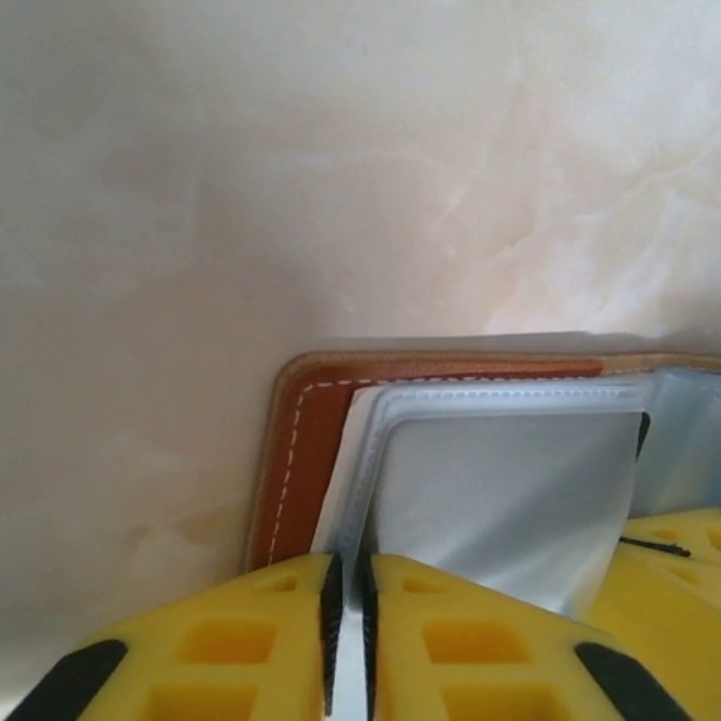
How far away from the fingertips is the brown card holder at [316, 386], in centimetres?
~3.6cm
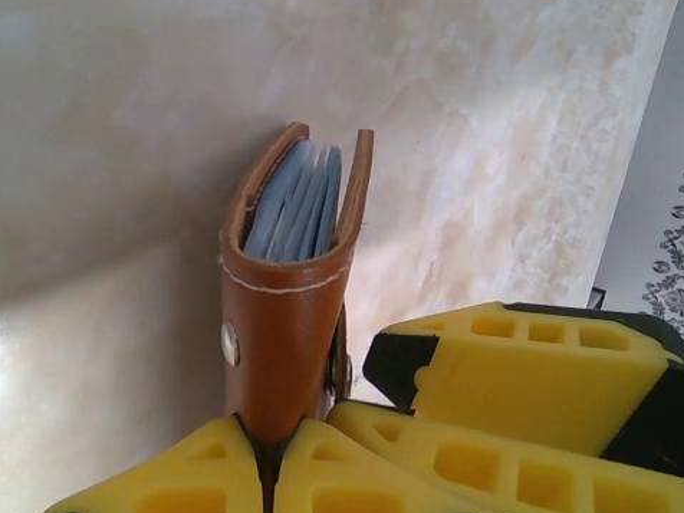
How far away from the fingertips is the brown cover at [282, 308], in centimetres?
~2.6cm
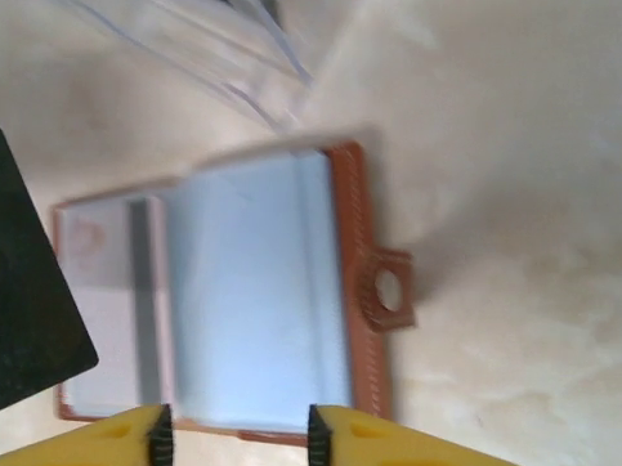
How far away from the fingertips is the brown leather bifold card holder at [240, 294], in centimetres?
~9.7cm
